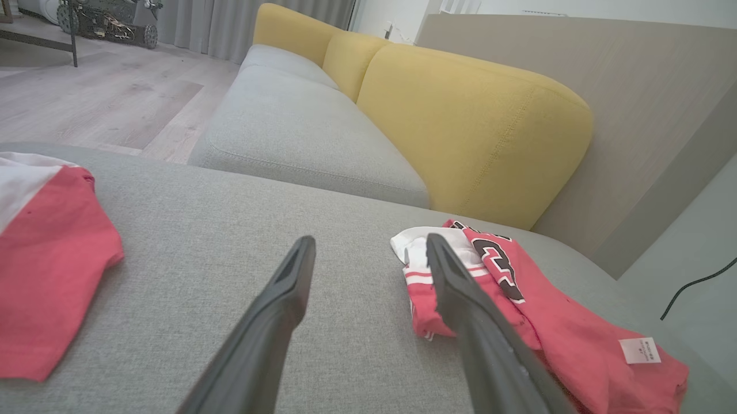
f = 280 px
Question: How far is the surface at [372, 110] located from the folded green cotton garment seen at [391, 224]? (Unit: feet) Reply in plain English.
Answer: This photo doesn't show any folded green cotton garment.

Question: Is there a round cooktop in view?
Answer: No

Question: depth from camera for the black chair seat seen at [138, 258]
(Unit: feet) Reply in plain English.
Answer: The camera can't see the black chair seat from here.

